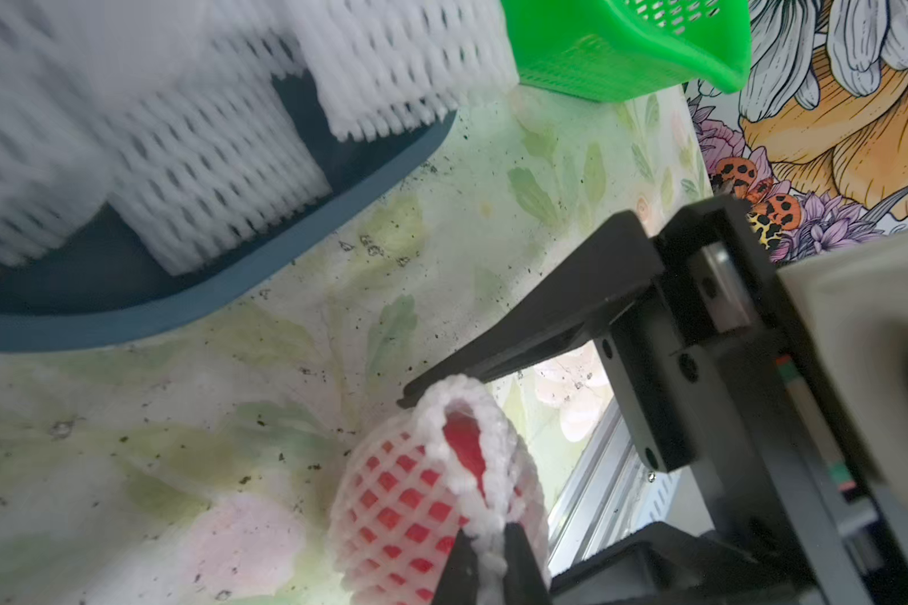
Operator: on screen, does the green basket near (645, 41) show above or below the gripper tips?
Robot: above
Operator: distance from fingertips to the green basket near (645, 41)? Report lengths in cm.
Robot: 19.4cm
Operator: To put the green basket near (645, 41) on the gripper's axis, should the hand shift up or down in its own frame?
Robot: up
